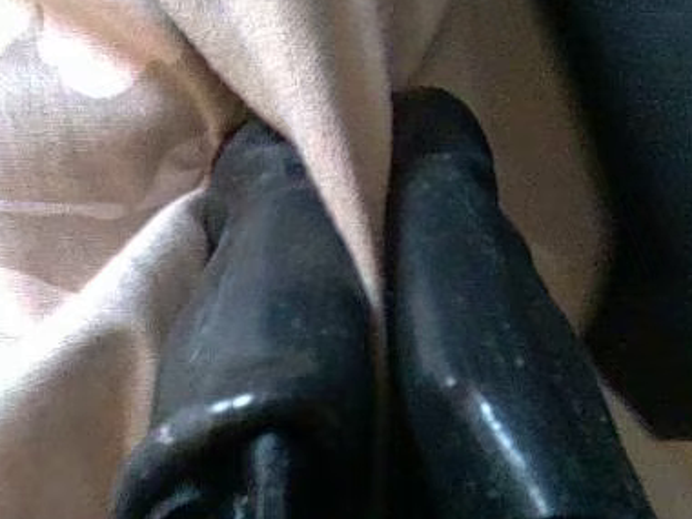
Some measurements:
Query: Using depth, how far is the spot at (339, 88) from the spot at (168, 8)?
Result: approximately 2.5 centimetres
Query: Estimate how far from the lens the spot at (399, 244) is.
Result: approximately 6.1 centimetres
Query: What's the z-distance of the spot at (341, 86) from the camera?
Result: approximately 6.3 centimetres
